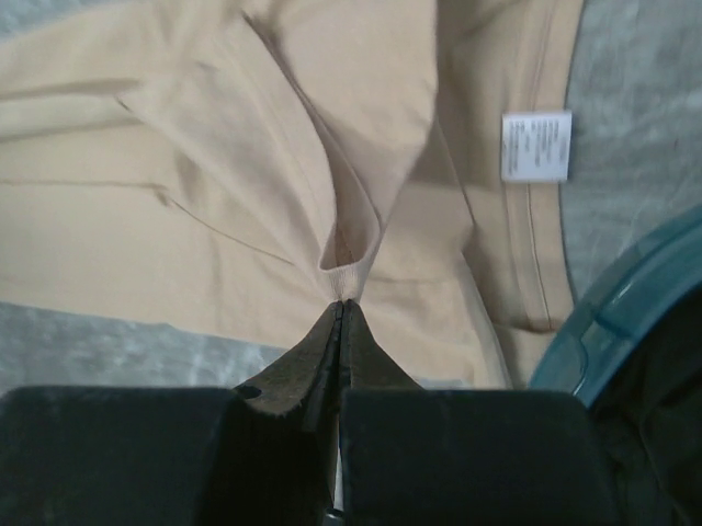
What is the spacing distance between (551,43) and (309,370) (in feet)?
0.620

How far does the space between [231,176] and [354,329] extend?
0.156 meters

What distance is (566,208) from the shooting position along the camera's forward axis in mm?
212

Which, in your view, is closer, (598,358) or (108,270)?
(598,358)

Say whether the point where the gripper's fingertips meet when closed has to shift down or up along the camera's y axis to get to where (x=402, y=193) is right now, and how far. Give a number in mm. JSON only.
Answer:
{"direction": "up", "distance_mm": 56}

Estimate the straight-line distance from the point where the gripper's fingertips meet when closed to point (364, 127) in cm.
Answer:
10.9

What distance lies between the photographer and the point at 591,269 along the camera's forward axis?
0.708 feet

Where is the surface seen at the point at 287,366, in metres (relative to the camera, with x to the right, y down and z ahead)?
(-0.015, 0.022, 0.090)

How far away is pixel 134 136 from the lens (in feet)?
0.993

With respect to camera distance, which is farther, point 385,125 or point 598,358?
point 385,125

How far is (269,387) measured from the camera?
0.255 ft

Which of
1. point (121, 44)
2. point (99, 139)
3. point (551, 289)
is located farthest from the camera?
point (99, 139)

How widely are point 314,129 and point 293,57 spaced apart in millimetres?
45

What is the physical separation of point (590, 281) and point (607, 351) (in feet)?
0.271

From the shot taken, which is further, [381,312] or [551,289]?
[381,312]

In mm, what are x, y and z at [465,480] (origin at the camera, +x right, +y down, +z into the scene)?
(7, 15, 30)

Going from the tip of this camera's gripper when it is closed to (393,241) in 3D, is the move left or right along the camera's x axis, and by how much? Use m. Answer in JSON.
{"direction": "right", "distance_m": 0.025}

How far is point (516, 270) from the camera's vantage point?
0.230 meters

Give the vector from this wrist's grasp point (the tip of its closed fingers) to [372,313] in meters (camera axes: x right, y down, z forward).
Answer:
(0.013, 0.015, 0.123)

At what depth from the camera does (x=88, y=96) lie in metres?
0.297

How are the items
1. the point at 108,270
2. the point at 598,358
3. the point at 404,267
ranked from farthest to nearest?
the point at 108,270
the point at 404,267
the point at 598,358

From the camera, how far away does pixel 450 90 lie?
0.710 ft

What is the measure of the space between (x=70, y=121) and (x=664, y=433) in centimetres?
41.9

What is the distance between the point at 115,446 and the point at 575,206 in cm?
22.1

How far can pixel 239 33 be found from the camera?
238mm

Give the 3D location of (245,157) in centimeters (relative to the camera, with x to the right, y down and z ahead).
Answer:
(-6.4, -5.7, 23.9)

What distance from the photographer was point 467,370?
258 mm
